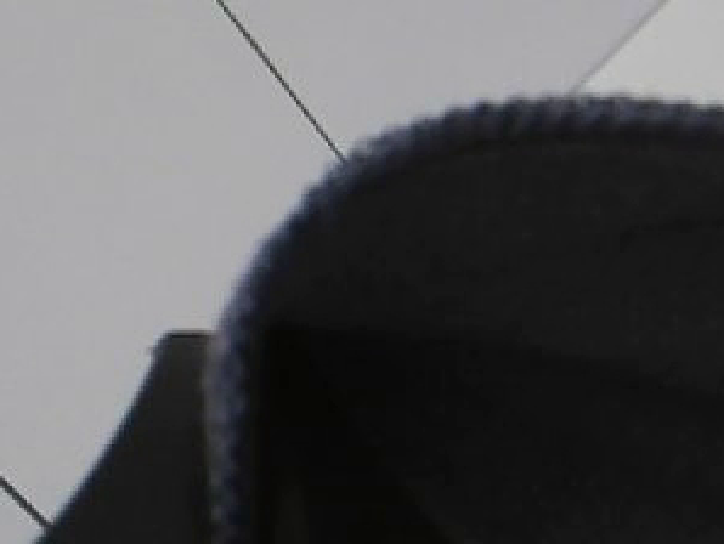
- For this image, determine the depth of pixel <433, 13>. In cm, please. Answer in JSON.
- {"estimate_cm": 110.9}
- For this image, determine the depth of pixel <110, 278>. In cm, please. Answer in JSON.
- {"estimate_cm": 101.4}
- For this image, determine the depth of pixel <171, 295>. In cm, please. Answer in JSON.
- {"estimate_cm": 104.5}
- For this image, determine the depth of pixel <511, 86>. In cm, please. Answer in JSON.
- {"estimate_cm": 116.3}
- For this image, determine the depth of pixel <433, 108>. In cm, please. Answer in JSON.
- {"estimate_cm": 113.1}
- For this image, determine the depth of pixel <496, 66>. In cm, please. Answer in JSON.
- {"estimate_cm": 115.0}
